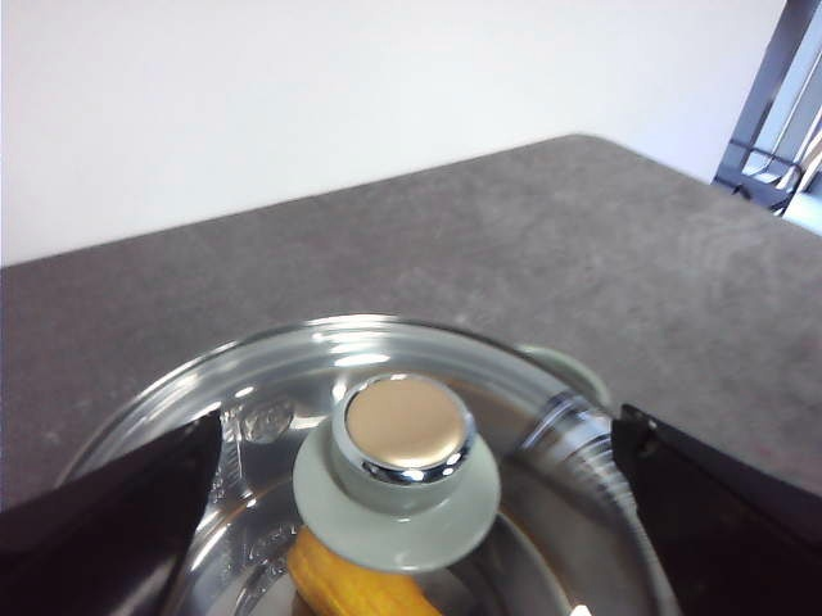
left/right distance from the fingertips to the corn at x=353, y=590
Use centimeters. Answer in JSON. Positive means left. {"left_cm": 3}
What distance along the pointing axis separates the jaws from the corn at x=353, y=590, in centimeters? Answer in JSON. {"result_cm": 7}
